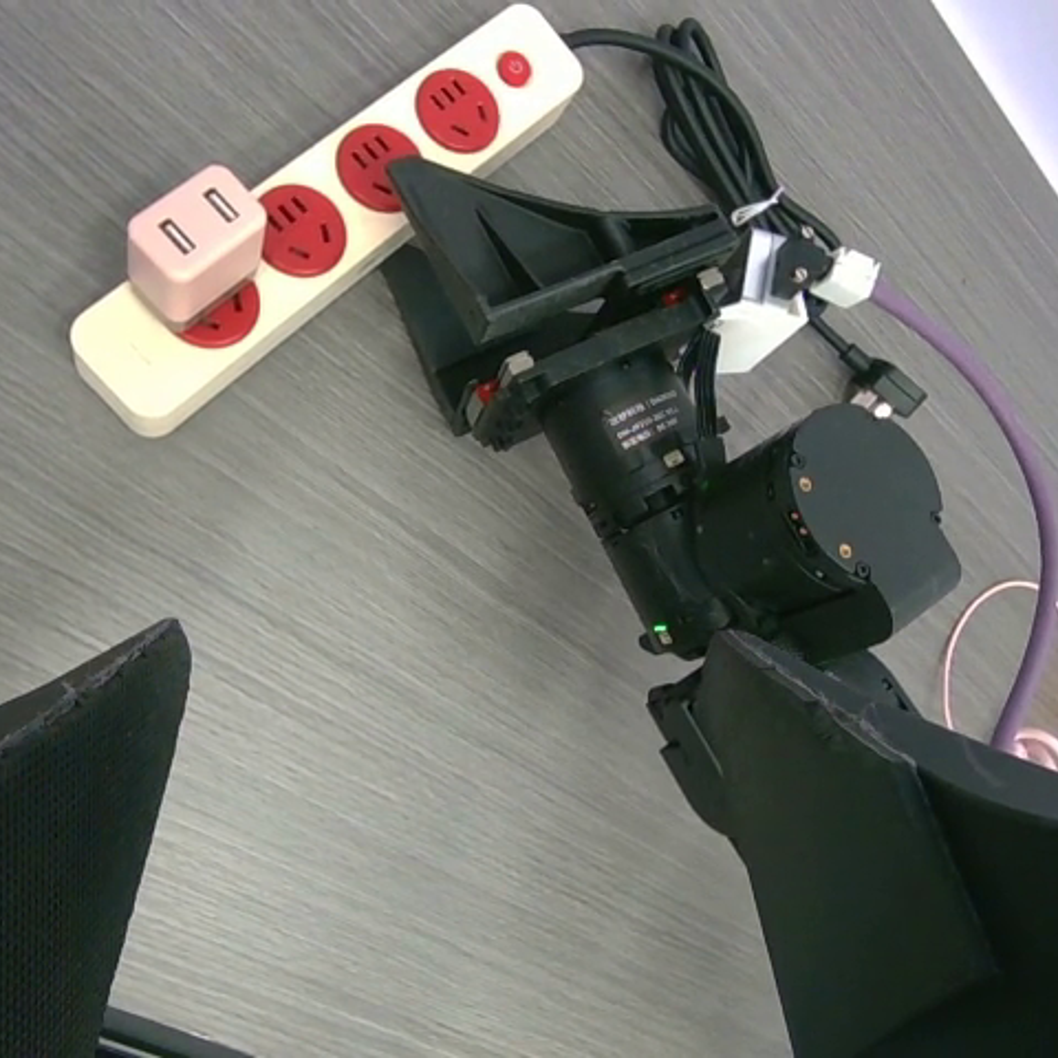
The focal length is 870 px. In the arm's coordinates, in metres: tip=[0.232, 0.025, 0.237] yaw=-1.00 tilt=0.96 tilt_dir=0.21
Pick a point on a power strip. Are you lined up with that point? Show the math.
Power strip: at (494, 89)
Spot straight below the gripper: (201, 577)
Gap right in the picture ≈ 0.114 m
Gap up in the picture ≈ 0.207 m
Picture right, in the arm's axes = (cos(yaw), sin(yaw)) = (cos(-1.00), sin(-1.00)) = (0.540, -0.841)
Picture up, in the arm's axes = (-sin(yaw), cos(yaw)) = (0.841, 0.540)
Move = gap right × picture right + gap up × picture up = 0.114 × (0.540, -0.841) + 0.207 × (0.841, 0.540) = (0.236, 0.016) m
Target = tip + move = (0.232, 0.025) + (0.236, 0.016) = (0.468, 0.041) m
Length of the move = √(0.236² + 0.016²) = 0.237 m
Lined up (within 0.02 m)? 0.237 ≥ 0.02, so no
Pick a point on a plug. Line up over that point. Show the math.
Plug: at (195, 243)
Spot straight below the gripper: (201, 577)
Gap right in the picture ≈ -0.017 m
Gap up in the picture ≈ 0.109 m
Picture right, in the arm's axes = (cos(yaw), sin(yaw)) = (cos(-1.00), sin(-1.00)) = (0.540, -0.841)
Picture up, in the arm's axes = (-sin(yaw), cos(yaw)) = (0.841, 0.540)
Move = gap right × picture right + gap up × picture up = -0.017 × (0.540, -0.841) + 0.109 × (0.841, 0.540) = (0.082, 0.073) m
Target = tip + move = (0.232, 0.025) + (0.082, 0.073) = (0.314, 0.098) m
Length of the move = √(0.082² + 0.073²) = 0.110 m
Already lined up (within 0.02 m)? 0.110 ≥ 0.02, so no
